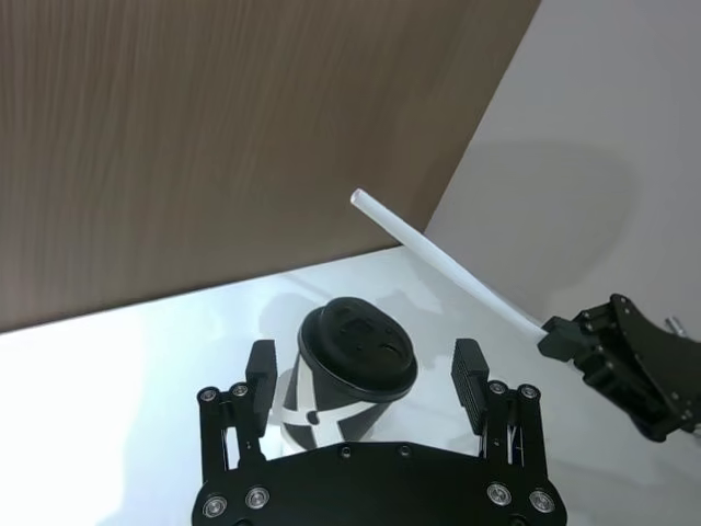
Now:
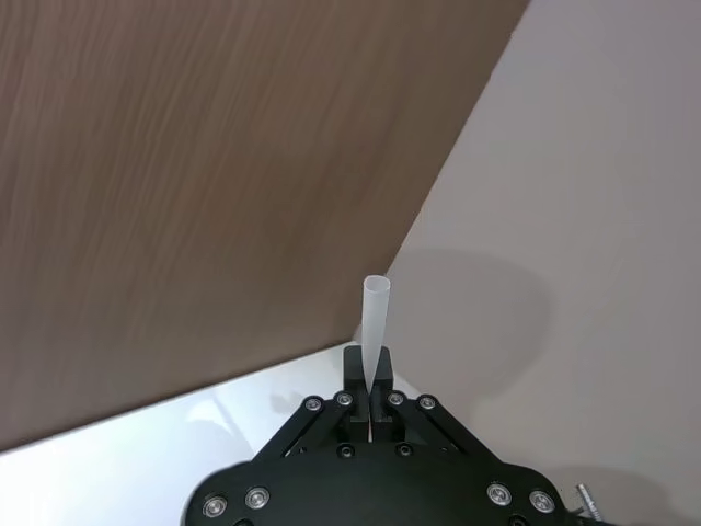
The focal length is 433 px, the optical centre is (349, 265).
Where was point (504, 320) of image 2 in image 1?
[580, 208]
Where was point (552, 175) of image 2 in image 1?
[643, 45]
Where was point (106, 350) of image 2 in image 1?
[210, 215]
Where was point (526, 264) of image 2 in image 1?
[607, 147]
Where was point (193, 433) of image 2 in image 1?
[286, 299]
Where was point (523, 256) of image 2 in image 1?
[603, 139]
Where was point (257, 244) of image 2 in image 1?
[338, 121]
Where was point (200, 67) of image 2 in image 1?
out of view
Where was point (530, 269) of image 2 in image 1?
[611, 152]
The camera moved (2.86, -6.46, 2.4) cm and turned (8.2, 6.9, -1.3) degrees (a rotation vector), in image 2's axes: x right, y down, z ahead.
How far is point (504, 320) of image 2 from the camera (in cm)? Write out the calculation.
Match in image 1: (580, 208)
Lens distortion: small
With the camera's turn undone = (580, 208) rotated by (-8.2, -6.9, 1.3) degrees = (516, 276)
Shift in y = 276 - 320 = -44 px
Pixels from centre = 276 - 265 = 11 px
Depth = (focal length * move down - pixels from centre * move ahead) / shift = (433 * (-6.46) - 11 * 2.4) / (-44) = (-2797.18 - 26.4) / (-44) = -2823.58 / (-44) = 64.2 cm
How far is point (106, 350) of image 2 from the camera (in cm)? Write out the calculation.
Match in image 1: (210, 215)
Lens distortion: small
With the camera's turn undone = (210, 215) rotated by (-8.2, -6.9, 1.3) degrees = (152, 272)
Shift in y = 272 - 350 = -78 px
Pixels from centre = 272 - 265 = 7 px
Depth = (focal length * move down - pixels from centre * move ahead) / shift = (433 * (-6.46) - 7 * 2.4) / (-78) = (-2797.18 - 16.8) / (-78) = -2813.98 / (-78) = 36.1 cm
